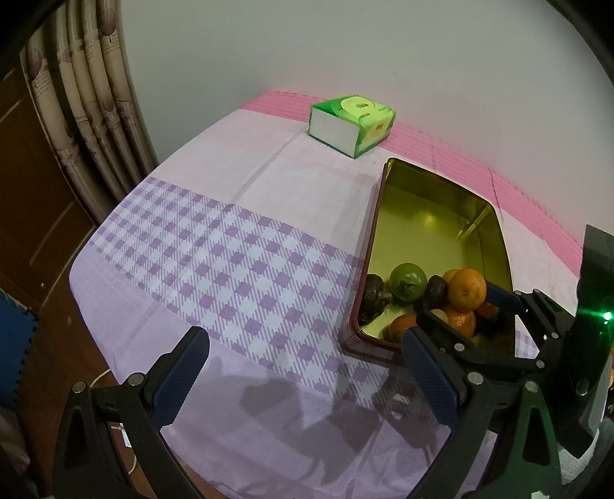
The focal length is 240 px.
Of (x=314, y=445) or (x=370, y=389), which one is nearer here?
(x=314, y=445)

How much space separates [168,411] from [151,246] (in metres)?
0.224

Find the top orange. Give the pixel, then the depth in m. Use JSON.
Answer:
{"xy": [466, 288], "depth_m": 0.175}

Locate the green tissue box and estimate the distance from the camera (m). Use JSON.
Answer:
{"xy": [351, 125], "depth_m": 0.303}

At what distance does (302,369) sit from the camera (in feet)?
0.605

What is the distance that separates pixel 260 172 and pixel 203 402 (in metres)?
0.280

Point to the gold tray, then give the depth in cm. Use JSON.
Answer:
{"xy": [498, 246], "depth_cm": 22.8}

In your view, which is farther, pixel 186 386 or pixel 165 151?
pixel 165 151

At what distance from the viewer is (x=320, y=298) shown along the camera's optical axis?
219 mm

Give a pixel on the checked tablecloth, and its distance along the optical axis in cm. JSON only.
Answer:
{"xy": [237, 276], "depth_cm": 22.2}

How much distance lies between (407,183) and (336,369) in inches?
10.02

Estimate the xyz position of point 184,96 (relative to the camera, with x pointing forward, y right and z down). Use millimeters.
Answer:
(576, -405, -550)

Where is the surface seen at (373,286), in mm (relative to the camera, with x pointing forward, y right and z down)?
(187, 55, 21)

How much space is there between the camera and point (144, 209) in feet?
0.852

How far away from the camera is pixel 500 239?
8.88 inches

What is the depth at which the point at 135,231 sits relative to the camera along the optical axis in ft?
0.790

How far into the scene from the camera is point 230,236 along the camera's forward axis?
245 mm

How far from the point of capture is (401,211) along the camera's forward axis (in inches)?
11.38

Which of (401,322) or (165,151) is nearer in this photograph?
(401,322)

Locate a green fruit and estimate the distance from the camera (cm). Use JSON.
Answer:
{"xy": [408, 280], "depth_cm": 20.2}

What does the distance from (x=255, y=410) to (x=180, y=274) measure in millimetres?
150

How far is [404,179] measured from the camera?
0.293 metres
